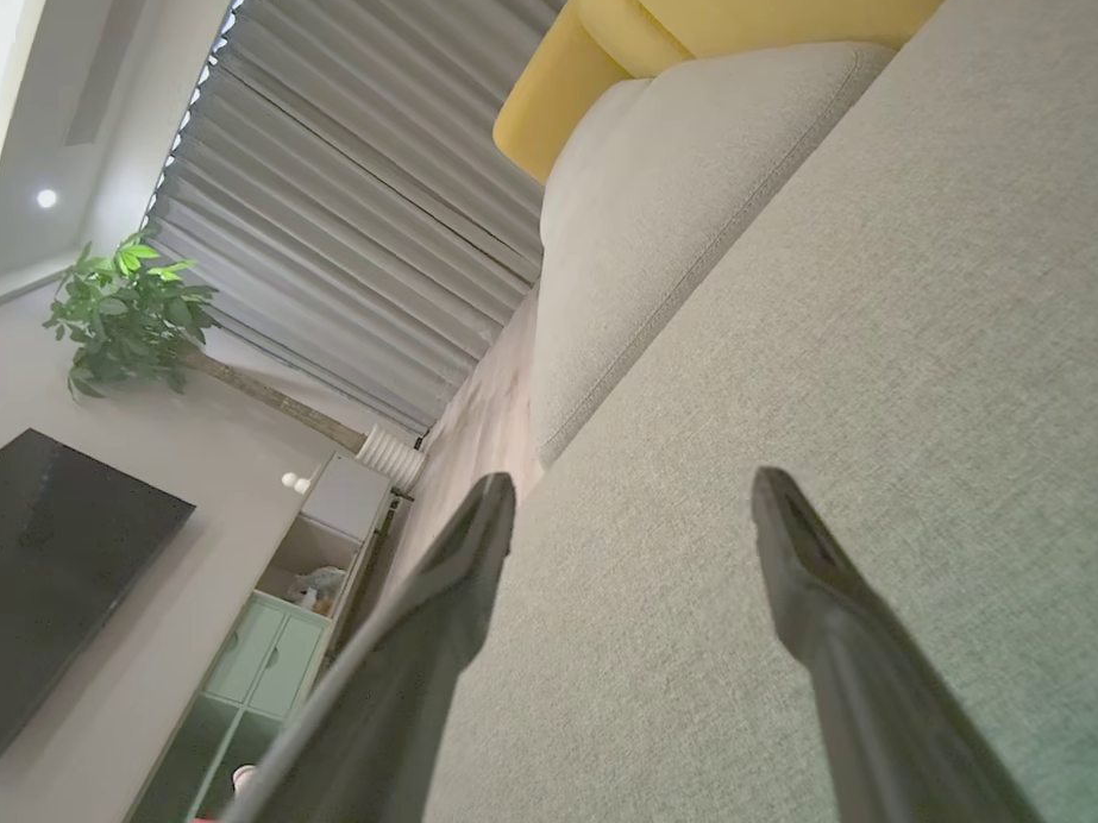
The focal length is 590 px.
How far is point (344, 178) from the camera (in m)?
3.349
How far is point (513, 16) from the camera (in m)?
3.021
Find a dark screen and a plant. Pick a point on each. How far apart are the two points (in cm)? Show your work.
Dark screen: at (5, 584), depth ~ 193.1 cm
Plant: at (125, 311), depth ~ 276.7 cm
Gap across the image ~ 116.2 cm
Depth gap = 276.7 - 193.1 = 83.6 cm
Distance = sqrt(gap across the image**2 + depth gap**2) = sqrt(116.2**2 + 83.6**2) = 143.1 cm
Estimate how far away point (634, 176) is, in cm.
82.9
